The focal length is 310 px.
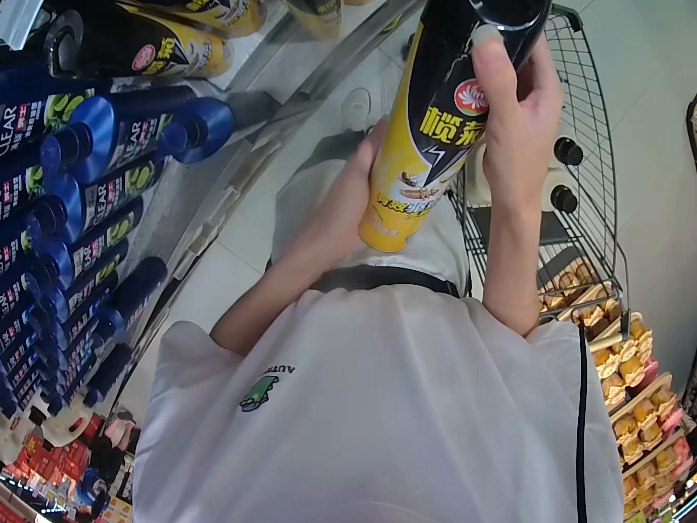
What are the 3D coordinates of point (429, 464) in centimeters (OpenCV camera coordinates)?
(5.3, 12.8, 16.2)

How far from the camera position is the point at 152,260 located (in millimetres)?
590

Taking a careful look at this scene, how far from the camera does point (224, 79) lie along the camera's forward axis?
0.367 metres

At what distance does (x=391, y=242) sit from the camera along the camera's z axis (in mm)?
316

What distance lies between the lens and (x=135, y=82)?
0.775 ft

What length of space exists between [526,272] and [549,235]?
30.69 inches

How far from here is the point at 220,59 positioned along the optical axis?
31.8 cm

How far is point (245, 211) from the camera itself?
1.361m

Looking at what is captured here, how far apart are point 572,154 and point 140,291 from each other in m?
0.941

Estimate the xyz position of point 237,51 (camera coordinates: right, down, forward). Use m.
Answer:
(-0.151, -0.297, 0.342)

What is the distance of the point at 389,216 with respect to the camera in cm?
29.0

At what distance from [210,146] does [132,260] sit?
0.370 meters

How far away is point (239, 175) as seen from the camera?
83.4 cm

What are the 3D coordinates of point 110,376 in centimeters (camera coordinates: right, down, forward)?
(-67.6, 32.3, 64.8)

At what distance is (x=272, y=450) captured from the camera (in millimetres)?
181
